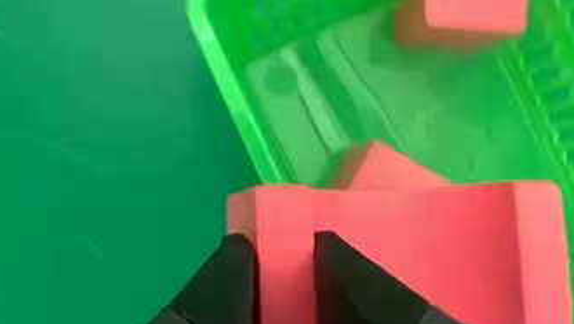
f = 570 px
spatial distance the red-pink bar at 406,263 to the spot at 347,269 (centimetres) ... 3.5
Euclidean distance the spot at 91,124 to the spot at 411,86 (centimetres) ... 11.3
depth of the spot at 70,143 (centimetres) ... 18.7
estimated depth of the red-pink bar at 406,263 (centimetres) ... 12.0
